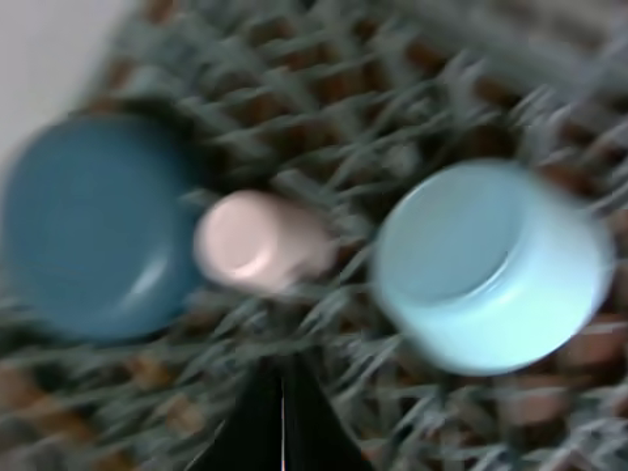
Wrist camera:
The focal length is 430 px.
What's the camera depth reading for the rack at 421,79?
33.5 cm
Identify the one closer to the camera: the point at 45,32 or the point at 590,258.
the point at 590,258
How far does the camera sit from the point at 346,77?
36.0 cm
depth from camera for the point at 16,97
43.4 cm
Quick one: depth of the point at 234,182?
37.6 cm
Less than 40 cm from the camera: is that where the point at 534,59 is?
yes
